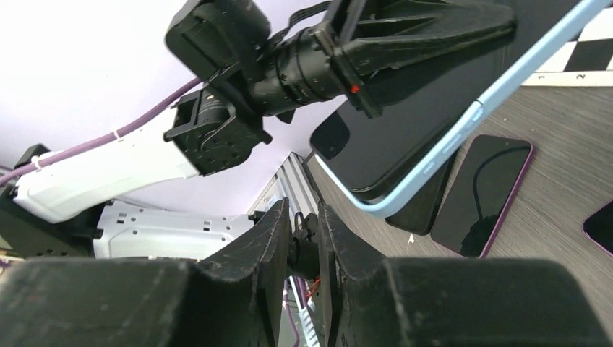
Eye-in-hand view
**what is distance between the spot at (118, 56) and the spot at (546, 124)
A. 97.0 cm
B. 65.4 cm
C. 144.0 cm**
B.

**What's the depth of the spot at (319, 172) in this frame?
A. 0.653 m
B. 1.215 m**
A.

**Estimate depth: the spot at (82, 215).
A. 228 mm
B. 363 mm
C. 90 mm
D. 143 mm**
B.

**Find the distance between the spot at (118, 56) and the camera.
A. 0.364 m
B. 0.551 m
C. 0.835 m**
B.

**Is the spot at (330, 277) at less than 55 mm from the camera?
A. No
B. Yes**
A.

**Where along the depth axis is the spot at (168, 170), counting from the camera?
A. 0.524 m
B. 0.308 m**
B.

